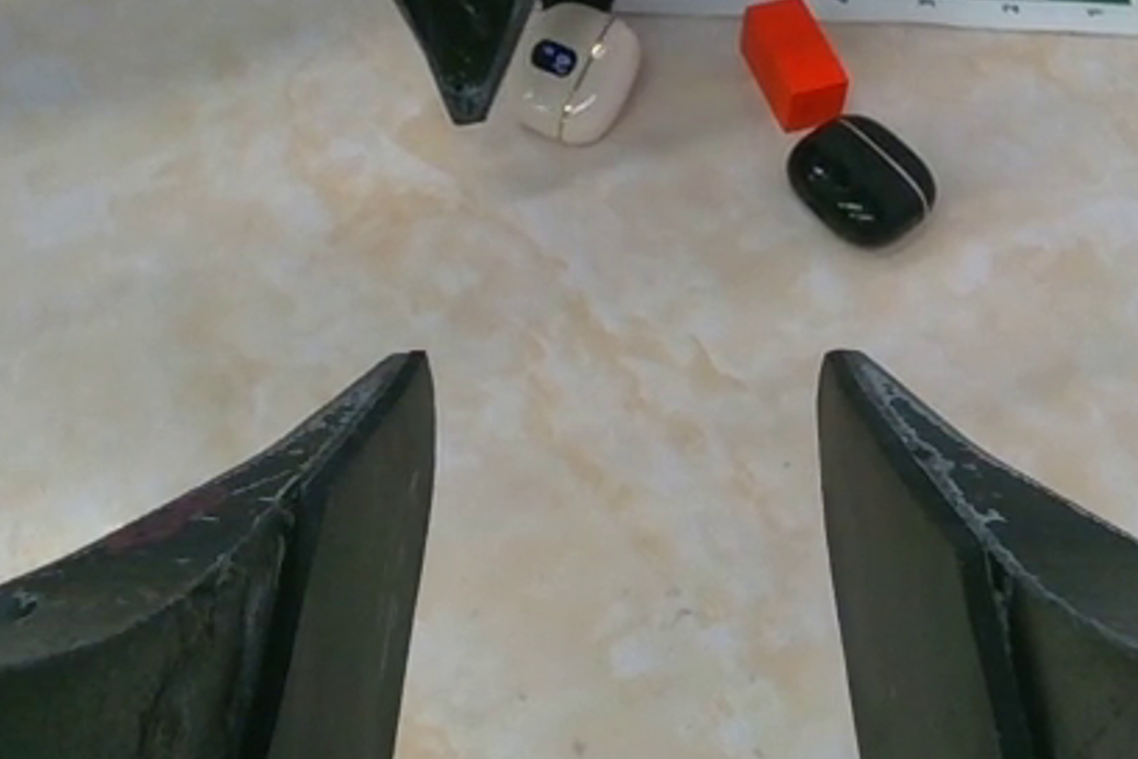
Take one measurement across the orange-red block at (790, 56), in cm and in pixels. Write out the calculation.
Real size ≈ 5.4 cm
Edges: (764, 4), (822, 121)
Size in pixels = √((822 - 764)² + (121 - 4)²) = 131 px
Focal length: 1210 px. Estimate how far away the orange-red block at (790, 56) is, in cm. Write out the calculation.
Depth = focal length × real size / size in pixels = 1210 × 5.4 / 131 = 49.9 cm
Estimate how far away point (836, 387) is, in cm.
13.7
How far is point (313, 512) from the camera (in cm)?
9.3
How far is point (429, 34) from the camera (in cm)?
40.1
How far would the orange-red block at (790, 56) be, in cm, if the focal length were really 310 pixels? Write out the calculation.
Depth = focal length × real size / size in pixels = 310 × 5.4 / 131 = 12.8 cm
